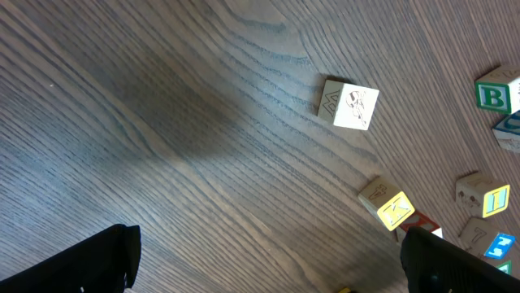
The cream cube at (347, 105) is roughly 1.5in across.
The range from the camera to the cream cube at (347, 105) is 7.5in.
